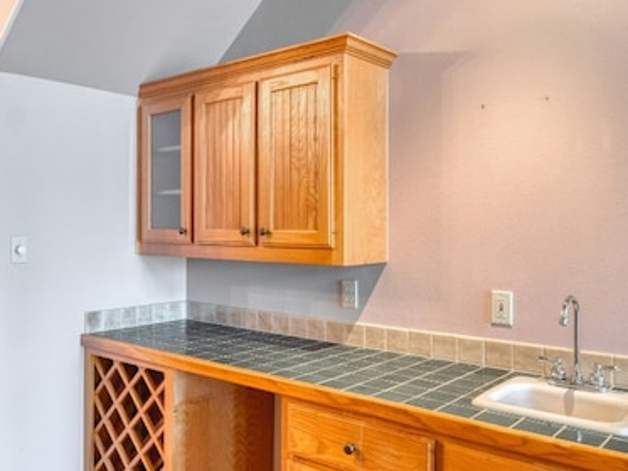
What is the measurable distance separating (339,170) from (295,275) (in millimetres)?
647

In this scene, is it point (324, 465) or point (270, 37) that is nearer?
point (324, 465)

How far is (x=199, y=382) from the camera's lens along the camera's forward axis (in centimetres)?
243

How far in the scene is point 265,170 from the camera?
7.93 ft

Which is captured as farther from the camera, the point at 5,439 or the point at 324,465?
the point at 5,439

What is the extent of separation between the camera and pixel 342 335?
2.59 meters

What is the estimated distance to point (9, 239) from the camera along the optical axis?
2.41 metres

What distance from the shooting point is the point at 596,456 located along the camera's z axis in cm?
147

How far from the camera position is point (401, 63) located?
2.42 m

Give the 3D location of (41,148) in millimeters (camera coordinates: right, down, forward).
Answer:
(-1123, -357, 2513)

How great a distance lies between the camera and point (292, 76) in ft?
7.64

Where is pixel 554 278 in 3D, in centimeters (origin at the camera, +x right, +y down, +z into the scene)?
(75, 14, 214)

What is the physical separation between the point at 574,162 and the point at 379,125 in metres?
0.67

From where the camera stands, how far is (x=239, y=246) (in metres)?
2.52

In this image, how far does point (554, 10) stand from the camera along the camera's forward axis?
2120 millimetres

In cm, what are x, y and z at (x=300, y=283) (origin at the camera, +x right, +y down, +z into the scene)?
(-6, 20, 271)

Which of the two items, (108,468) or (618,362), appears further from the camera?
(108,468)

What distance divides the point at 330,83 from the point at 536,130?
0.68m

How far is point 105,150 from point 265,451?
1.50 m

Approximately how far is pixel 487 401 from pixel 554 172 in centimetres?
78

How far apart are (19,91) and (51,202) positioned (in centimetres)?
46
